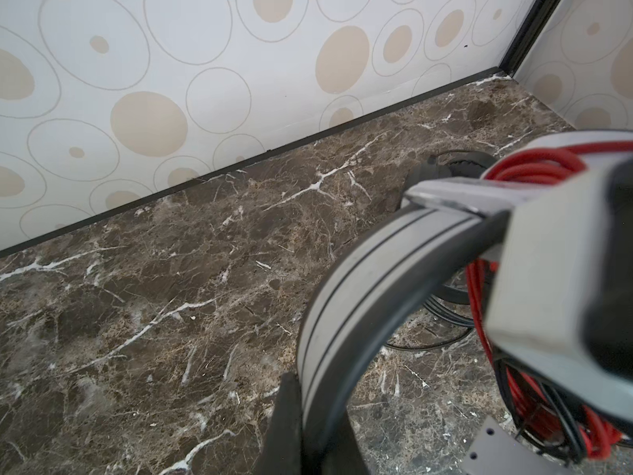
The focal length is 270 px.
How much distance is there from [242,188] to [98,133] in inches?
8.51

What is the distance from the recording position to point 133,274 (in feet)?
1.310

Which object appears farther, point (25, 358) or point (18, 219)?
point (18, 219)

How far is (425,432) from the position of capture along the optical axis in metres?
0.309

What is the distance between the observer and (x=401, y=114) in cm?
54.2

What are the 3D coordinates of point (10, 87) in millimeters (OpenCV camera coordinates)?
(-360, -165, 301)

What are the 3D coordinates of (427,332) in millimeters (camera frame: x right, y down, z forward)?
(147, 118, 358)

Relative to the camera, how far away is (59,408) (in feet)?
1.058

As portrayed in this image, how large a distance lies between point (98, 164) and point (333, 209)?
1.252 ft

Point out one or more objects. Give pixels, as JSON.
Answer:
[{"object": "grey band", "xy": [346, 287]}]

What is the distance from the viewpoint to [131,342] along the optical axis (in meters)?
0.356

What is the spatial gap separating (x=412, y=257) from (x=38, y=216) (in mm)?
608

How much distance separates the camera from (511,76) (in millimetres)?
637

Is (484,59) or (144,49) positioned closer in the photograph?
(144,49)

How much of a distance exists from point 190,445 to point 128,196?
1.293ft

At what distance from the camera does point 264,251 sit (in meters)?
0.413

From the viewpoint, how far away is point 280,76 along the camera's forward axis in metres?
0.437

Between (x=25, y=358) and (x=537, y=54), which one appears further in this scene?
(x=537, y=54)
